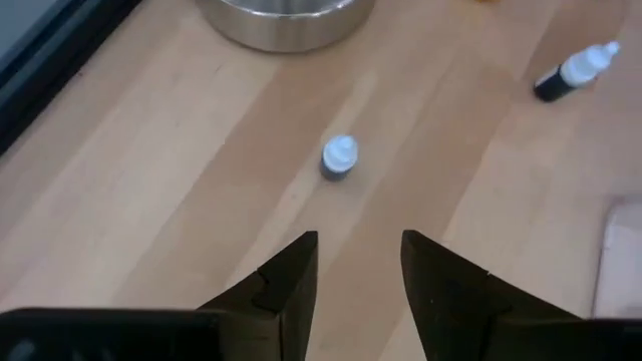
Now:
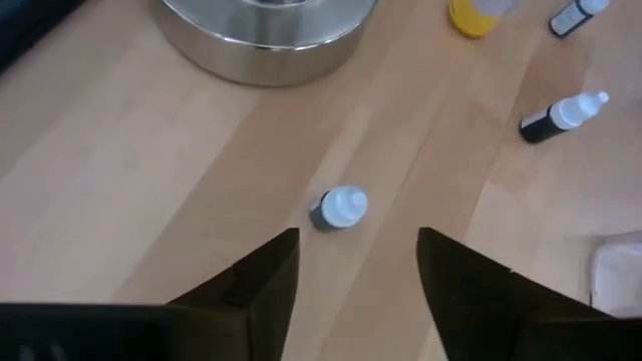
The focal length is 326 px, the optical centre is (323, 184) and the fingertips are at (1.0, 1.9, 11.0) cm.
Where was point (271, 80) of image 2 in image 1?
[291, 47]
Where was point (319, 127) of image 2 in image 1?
[331, 89]
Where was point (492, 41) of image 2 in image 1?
[508, 4]
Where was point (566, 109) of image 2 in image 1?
[577, 65]
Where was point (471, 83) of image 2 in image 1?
[483, 44]
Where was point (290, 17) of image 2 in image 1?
out of view
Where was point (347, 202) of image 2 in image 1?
[339, 147]
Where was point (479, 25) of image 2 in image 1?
out of view
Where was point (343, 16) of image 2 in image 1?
out of view
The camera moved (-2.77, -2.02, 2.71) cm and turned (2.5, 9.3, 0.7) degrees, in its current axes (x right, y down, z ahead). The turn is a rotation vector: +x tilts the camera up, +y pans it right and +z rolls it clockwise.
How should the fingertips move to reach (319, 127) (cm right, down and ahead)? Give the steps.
Same point in image 1: (331, 89)
Lens distortion: small
With the camera's turn undone = (331, 89) rotated by (-2.5, -9.3, -0.7) degrees = (277, 104)
Parallax in x = 277 - 319 = -42 px
Pixels from centre = 277 - 323 = -46 px
Depth = (focal length * move right - pixels from centre * move ahead) / parallax = (326 * (-2.77) - (-46) * 2.71) / (-42) = (-903.02 - (-124.66)) / (-42) = -778.36 / (-42) = 18.5 cm
Right of the camera = (x - centre x) * depth / focal length = (319 - 323) * 18.5 / 326 = -0.2 cm
Down from the camera = (y - centre y) * depth / focal length = (127 - 184) * 18.5 / 326 = -3.2 cm
From the fingertips = (right, down, depth) - fingertips = (-0.2, -3.2, 18.5) - (1.0, 1.9, 11.0) = (-1.2, -5.1, 7.5) cm
Between the fingers? no
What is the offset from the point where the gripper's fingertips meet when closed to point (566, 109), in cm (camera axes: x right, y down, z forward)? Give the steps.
Same point in image 1: (577, 65)
Lens distortion: small
With the camera's turn undone = (577, 65) rotated by (-2.5, -9.3, -0.7) degrees = (497, 89)
Parallax in x = 497 - 566 = -69 px
Pixels from centre = 497 - 323 = 174 px
Depth = (focal length * move right - pixels from centre * move ahead) / parallax = (326 * (-2.77) - 174 * 2.71) / (-69) = (-903.02 - 471.54) / (-69) = -1374.56 / (-69) = 19.9 cm
Right of the camera: about 15.0 cm
Down from the camera: about -4.7 cm
From the fingertips = (right, down, depth) - fingertips = (15.0, -4.7, 19.9) - (1.0, 1.9, 11.0) = (14.0, -6.6, 8.9) cm
Between the fingers? no
